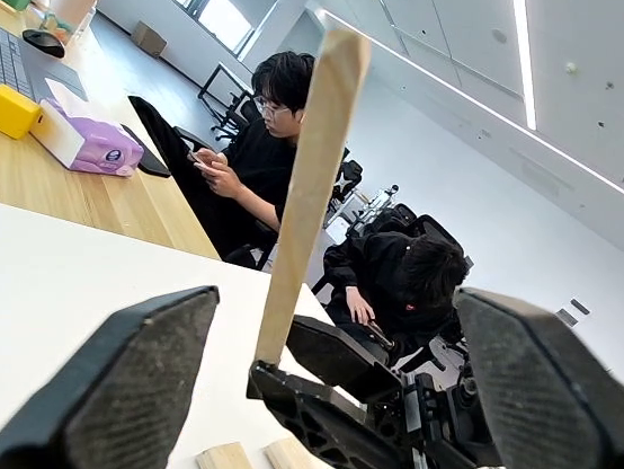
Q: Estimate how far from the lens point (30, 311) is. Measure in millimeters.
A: 313 mm
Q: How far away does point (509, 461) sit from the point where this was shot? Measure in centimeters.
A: 6 cm
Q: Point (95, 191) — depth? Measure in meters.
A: 0.56 m
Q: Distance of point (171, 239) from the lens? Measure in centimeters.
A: 60 cm
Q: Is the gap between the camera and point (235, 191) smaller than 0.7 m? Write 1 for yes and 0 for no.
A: 0
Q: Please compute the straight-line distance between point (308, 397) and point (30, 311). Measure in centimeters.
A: 29 cm
